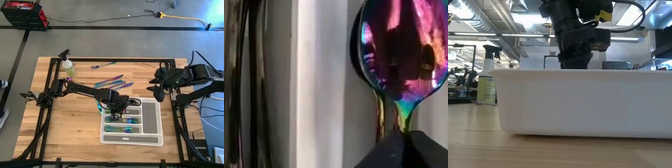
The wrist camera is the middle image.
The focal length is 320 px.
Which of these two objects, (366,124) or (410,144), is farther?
(366,124)

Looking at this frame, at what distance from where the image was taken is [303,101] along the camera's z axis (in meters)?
0.125

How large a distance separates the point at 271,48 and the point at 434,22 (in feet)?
0.233

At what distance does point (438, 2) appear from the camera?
0.101 m

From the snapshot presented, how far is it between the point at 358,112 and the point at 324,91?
18 millimetres

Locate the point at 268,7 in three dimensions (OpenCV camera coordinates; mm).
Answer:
(-28, -32, 137)

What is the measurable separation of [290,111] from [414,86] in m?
0.059

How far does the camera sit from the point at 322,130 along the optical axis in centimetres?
13.4

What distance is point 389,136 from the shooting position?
98 mm

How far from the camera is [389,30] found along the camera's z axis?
0.337 ft

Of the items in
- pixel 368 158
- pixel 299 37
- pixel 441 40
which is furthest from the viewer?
pixel 299 37

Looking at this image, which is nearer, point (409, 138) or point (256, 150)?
point (409, 138)

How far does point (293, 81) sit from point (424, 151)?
0.073 m

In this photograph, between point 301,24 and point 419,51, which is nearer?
point 419,51

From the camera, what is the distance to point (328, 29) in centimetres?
13.3

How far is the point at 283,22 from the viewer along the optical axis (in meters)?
0.138

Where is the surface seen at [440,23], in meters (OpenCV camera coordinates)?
(0.035, -0.020, 0.102)

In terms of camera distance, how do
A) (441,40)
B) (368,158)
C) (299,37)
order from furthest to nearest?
(299,37) > (441,40) > (368,158)

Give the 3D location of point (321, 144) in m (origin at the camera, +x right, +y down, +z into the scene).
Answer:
(-0.006, 0.025, 0.133)

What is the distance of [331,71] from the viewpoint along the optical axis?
0.441 ft

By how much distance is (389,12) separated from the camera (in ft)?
0.337
